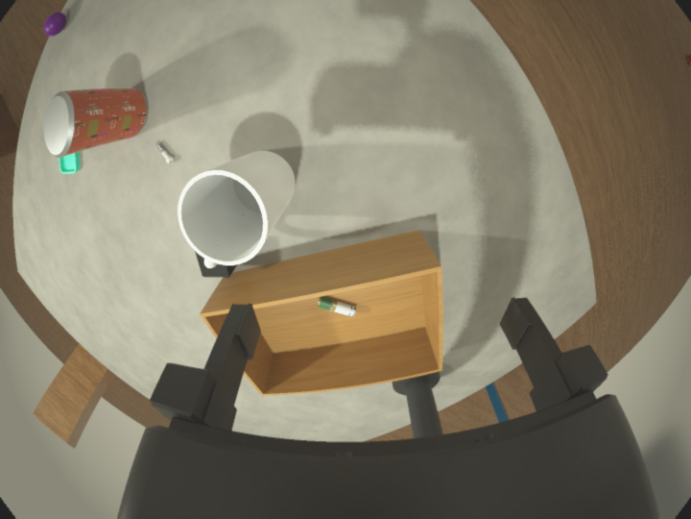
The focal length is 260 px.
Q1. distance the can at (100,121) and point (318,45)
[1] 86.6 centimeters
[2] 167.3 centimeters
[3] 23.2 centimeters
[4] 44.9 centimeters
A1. 3

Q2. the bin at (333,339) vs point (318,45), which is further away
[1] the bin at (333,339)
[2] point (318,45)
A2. 1

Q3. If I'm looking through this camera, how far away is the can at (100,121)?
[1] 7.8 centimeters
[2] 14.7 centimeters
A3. 2

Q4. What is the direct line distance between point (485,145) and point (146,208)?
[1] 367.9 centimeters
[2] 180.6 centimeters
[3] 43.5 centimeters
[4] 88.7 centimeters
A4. 3

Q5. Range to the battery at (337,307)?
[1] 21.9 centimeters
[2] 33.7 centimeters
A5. 2

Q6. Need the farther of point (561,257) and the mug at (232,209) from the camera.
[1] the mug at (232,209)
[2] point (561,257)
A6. 2

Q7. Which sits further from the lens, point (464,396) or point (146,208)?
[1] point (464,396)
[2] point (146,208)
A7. 1

